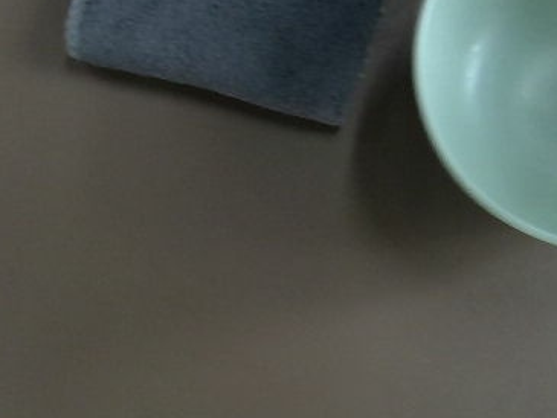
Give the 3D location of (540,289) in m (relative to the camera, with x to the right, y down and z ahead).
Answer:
(0.107, 0.033, 0.289)

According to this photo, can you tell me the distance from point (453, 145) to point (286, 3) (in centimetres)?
9.5

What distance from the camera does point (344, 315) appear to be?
0.960 feet

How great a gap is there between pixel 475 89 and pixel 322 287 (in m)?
0.102

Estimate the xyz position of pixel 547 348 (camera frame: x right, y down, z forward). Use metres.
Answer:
(0.109, 0.057, 0.287)

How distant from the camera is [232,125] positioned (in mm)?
302

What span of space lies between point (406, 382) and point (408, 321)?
0.98 inches

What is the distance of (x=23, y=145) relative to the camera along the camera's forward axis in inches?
12.02

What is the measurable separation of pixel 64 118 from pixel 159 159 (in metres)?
0.046

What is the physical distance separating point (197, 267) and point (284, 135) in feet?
0.221

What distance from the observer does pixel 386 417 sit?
288 millimetres

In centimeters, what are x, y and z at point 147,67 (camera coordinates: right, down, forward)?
(-5.5, -5.9, 29.5)

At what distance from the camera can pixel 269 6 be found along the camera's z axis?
294 millimetres

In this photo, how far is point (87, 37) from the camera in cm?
29.2

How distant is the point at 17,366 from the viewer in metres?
0.297

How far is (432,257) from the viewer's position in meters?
0.293

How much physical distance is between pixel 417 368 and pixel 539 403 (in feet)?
0.165

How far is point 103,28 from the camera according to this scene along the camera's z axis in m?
0.292
